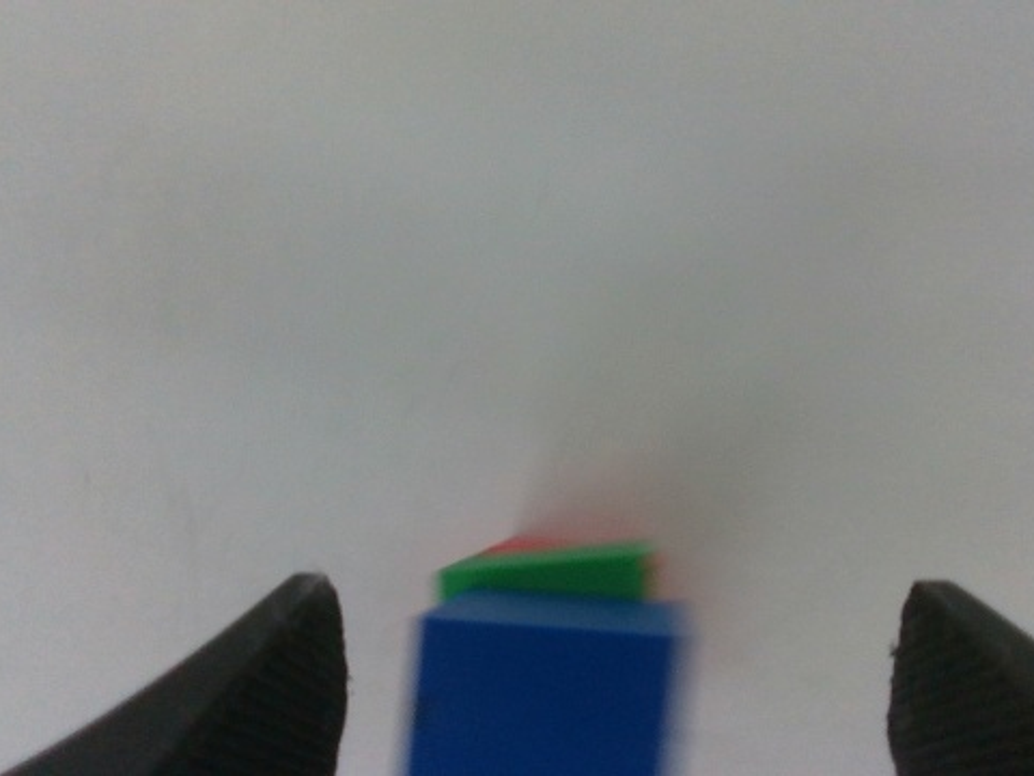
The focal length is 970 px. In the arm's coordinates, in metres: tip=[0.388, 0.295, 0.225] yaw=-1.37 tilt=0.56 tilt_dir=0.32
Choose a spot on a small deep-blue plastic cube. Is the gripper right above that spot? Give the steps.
Small deep-blue plastic cube: pixel (546, 669)
Spot straight below the gripper: (632, 615)
Offset right in the picture ≈ -0.017 m
Offset up in the picture ≈ -0.009 m
Picture right, in the arm's axes = (cos(yaw), sin(yaw)) = (cos(-1.37), sin(-1.37)) = (0.199, -0.980)
Picture up, in the arm's axes = (-sin(yaw), cos(yaw)) = (0.980, 0.199)
Move = offset right · picture right + offset up · picture up = -0.017 · (0.199, -0.980) + (-0.009) · (0.980, 0.199) = (-0.012, 0.015) m
Goal = tip + move = (0.388, 0.295) + (-0.012, 0.015) = (0.376, 0.310) m
Length of the move = √((-0.012)² + 0.015²) = 0.019 m
Lined up (within 0.02 m)? 0.019 < 0.02, so yes
